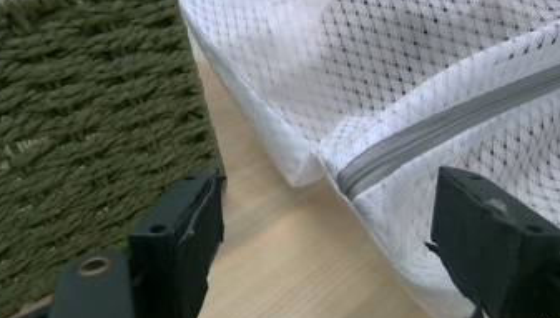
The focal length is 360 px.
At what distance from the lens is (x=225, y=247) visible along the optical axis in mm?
184

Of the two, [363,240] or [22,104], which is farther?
[363,240]

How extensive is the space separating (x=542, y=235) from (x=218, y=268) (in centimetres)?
14.1

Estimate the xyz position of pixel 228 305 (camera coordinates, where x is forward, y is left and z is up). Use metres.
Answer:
(0.158, 0.022, -0.064)

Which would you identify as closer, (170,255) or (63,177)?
(170,255)

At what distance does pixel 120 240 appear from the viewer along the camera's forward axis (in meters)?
0.178

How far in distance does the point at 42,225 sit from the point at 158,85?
7.5cm

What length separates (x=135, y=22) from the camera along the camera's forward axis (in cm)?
14.2

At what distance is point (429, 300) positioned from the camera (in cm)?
12.1

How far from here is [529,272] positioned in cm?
6.3

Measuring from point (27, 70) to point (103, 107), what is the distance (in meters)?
0.028

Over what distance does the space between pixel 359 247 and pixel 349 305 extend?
0.107 feet

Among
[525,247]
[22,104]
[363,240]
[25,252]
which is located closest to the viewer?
[525,247]

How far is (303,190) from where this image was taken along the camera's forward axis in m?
0.214

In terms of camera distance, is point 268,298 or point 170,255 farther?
point 268,298

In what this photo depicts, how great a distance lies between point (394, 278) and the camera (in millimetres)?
163

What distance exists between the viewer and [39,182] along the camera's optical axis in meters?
0.144

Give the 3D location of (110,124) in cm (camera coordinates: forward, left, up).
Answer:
(15.3, 7.0, 1.4)

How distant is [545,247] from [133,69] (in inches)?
5.77

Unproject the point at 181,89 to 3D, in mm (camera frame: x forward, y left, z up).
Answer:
(166, 44, 31)

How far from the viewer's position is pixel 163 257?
0.068 m

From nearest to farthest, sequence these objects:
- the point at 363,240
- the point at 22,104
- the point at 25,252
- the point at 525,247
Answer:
1. the point at 525,247
2. the point at 22,104
3. the point at 25,252
4. the point at 363,240
